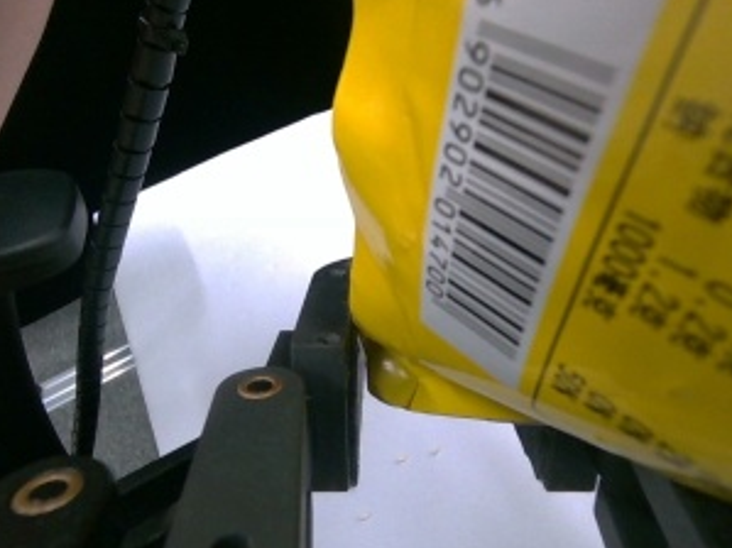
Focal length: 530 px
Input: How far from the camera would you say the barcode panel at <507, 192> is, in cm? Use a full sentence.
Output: Measured from the camera, the barcode panel at <507, 192> is 5.2 cm away.
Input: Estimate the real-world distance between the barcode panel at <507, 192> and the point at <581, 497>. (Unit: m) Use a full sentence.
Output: From the barcode panel at <507, 192> to the point at <581, 497> it is 0.170 m.
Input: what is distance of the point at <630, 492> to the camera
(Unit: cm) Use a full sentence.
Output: The point at <630, 492> appears at a camera distance of 7.1 cm.
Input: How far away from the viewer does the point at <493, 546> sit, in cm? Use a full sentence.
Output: The depth of the point at <493, 546> is 18.0 cm.
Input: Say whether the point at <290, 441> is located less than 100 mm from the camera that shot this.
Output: Yep
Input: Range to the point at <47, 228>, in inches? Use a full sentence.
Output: Measured from the camera, the point at <47, 228> is 9.8 in away.
